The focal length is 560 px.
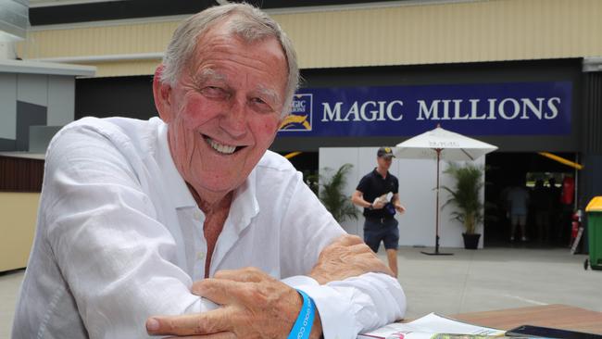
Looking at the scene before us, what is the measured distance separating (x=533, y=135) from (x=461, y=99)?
1.71 metres

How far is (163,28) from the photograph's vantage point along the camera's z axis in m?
14.4

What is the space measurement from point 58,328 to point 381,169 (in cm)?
574

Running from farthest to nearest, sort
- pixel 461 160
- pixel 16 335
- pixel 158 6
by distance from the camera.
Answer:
pixel 158 6, pixel 461 160, pixel 16 335

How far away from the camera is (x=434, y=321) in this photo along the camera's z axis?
132 centimetres

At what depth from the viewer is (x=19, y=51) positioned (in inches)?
615

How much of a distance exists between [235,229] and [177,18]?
13790 millimetres

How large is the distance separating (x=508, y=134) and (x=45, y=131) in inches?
385

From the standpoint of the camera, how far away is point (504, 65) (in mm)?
12195

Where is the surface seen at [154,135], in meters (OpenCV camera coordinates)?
(-0.36, -0.08, 1.38)

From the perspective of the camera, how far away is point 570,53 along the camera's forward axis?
1177cm

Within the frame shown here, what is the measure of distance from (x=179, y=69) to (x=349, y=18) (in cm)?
1242

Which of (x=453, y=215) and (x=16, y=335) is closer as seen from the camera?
(x=16, y=335)

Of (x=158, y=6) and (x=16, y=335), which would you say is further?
(x=158, y=6)

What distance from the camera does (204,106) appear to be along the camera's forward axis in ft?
4.04

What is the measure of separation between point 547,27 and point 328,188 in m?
5.85

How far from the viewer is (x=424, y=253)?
35.9 feet

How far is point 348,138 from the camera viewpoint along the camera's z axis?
13.1 meters

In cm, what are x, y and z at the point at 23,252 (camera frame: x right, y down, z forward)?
(-365, 109, 735)

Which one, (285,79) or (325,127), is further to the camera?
(325,127)

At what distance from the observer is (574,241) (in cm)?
1153

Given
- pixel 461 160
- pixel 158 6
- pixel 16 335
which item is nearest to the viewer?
pixel 16 335

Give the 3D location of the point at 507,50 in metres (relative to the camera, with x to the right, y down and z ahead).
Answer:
(4.45, -2.57, 12.08)
